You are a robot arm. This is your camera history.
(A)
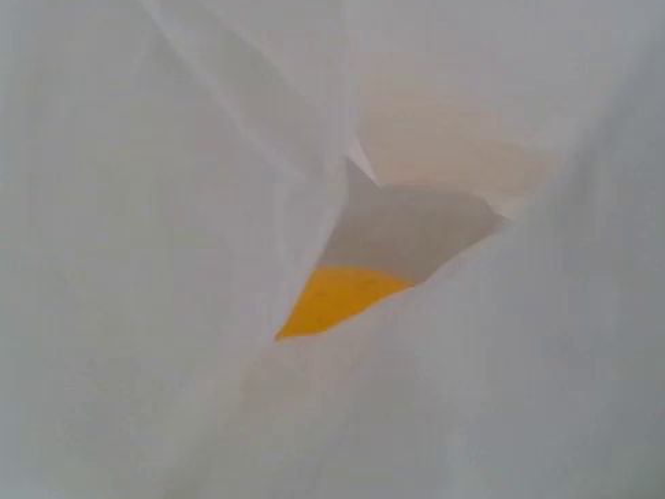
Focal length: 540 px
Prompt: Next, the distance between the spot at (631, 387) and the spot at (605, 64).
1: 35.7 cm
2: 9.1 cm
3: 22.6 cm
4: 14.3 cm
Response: 4

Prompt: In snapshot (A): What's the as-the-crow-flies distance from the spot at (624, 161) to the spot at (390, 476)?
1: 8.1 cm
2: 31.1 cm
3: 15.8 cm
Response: 3

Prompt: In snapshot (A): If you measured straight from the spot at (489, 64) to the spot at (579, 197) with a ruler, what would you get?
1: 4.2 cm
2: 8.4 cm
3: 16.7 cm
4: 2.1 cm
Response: 2

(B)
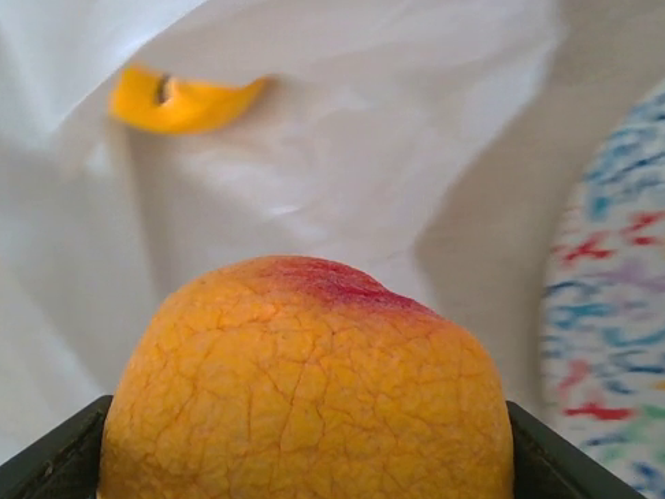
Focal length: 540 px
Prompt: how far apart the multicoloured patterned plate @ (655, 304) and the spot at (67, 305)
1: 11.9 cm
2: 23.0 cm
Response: 2

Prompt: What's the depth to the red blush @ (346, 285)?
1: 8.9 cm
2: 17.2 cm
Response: 1

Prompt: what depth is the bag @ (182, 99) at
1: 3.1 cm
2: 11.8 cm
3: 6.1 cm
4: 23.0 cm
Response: 4

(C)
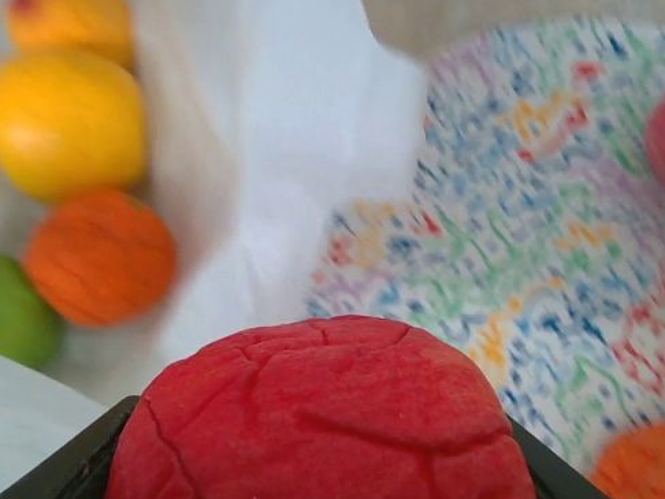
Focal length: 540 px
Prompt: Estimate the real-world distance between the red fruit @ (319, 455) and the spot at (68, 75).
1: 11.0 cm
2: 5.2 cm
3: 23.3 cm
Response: 3

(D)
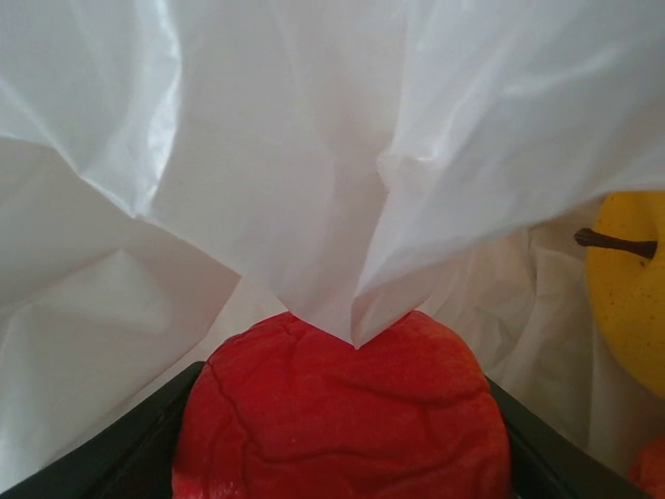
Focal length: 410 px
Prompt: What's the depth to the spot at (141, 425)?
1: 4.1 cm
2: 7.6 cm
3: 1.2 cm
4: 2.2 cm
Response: 2

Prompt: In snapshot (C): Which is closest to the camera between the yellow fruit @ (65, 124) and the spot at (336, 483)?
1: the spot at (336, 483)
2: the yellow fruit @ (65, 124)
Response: 1

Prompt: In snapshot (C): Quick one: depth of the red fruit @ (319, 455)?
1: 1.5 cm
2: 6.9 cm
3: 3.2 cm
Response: 2

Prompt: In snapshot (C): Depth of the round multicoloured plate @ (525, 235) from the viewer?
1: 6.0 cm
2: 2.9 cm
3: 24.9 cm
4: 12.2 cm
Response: 3

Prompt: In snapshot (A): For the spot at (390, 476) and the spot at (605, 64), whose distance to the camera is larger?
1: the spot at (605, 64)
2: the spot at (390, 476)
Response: 1

